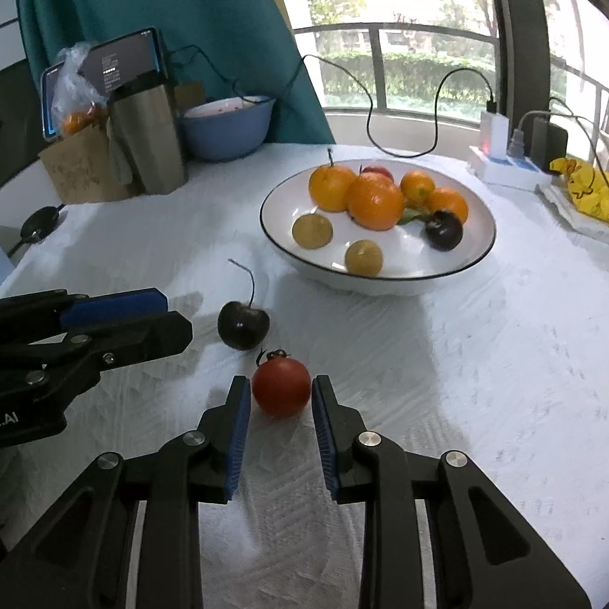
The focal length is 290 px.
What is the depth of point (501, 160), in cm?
24.1
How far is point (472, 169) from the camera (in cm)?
28.0
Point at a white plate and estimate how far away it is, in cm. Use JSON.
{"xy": [411, 262], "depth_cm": 18.0}
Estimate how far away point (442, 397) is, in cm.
12.0
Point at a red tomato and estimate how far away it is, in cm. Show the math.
Position in the image: (280, 385)
Endpoints: (265, 411), (298, 361)
Size in the image = √((298 − 265)² + (411 − 361)²) = 60 px
True size ≈ 2.6 cm
Distance from the camera = focal length × true size / size in the image = 290 × 2.6 / 60 = 12.6 cm
